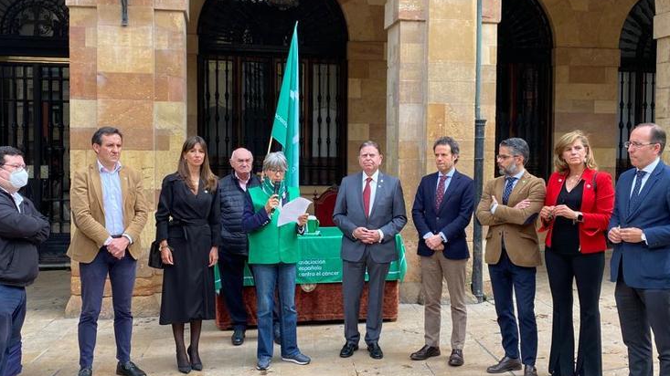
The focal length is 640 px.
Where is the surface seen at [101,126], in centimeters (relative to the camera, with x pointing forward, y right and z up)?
(663, -245, 65)

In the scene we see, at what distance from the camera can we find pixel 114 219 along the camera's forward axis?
4.75m

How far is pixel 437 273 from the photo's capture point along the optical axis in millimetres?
5338

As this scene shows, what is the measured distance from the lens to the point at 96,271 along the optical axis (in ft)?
15.4

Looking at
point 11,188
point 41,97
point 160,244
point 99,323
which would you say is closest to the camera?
point 11,188

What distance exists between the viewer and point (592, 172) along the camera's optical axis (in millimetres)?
4482

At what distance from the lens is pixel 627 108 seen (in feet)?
36.7

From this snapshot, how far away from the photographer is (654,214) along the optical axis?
3.96 m

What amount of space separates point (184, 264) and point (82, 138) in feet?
8.36

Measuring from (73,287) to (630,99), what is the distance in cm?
948

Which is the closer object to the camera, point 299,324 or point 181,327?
point 181,327

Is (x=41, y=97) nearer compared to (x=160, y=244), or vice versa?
(x=160, y=244)

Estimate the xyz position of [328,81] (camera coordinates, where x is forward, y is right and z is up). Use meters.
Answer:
(10.31, -0.10, 1.73)

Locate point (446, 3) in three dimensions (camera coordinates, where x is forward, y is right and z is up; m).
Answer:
(7.26, 1.27, 2.11)

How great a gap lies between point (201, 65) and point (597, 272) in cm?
710

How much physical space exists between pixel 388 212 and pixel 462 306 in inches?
39.2

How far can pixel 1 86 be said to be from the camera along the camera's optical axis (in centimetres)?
962

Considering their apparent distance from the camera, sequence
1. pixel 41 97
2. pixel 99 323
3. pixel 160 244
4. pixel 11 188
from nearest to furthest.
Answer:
1. pixel 11 188
2. pixel 160 244
3. pixel 99 323
4. pixel 41 97

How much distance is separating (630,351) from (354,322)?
217 cm

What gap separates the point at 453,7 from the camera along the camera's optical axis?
23.8 feet

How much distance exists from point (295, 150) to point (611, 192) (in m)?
2.81

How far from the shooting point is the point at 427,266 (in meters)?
5.35
